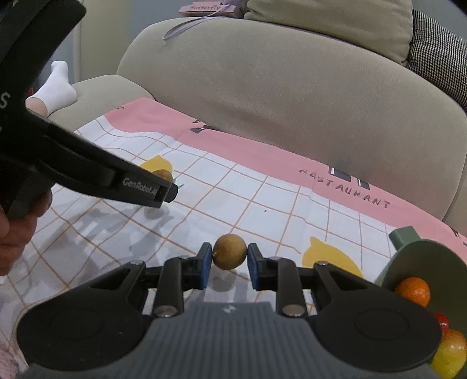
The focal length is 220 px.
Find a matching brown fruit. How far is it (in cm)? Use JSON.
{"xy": [229, 251], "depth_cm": 13.2}
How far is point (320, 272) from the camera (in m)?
0.082
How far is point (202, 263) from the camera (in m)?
0.103
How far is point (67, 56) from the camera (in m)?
1.109
